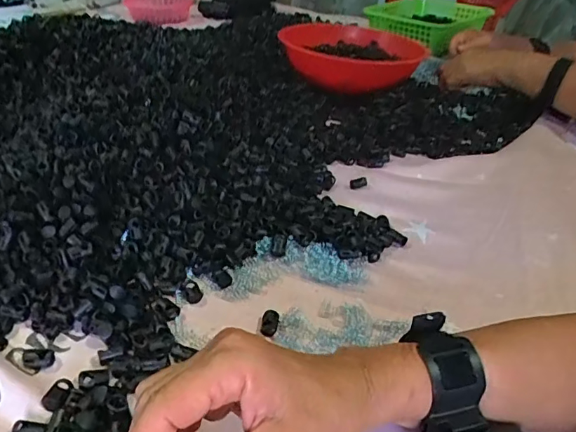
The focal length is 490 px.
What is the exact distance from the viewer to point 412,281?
0.45 m

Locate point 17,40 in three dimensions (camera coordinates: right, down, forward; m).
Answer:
(-0.348, -0.226, 0.624)

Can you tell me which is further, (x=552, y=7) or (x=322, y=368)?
(x=552, y=7)

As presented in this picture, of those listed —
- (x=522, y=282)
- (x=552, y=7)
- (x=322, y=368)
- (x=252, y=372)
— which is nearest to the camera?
(x=252, y=372)

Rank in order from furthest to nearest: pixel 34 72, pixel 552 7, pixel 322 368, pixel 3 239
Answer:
pixel 552 7, pixel 34 72, pixel 3 239, pixel 322 368

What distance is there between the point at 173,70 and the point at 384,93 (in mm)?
312

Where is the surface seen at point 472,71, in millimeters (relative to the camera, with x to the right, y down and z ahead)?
(288, -225, 756)

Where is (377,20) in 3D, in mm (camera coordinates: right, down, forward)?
(186, -409, 1014)

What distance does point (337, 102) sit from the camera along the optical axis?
0.72 metres

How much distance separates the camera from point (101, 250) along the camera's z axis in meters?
0.42

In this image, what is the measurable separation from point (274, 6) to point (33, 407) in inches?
46.23

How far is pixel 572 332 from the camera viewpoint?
0.32 metres

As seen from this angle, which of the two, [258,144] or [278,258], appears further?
[258,144]

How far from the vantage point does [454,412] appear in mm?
285

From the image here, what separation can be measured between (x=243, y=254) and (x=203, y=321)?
0.08m

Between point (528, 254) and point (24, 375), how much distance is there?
0.45 metres

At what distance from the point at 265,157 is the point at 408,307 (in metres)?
0.23

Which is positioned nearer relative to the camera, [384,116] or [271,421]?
[271,421]

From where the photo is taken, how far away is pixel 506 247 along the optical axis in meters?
0.48

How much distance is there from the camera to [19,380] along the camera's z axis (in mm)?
332

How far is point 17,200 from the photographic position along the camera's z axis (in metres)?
0.40

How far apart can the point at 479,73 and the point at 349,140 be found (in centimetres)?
27.2

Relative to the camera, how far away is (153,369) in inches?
13.34
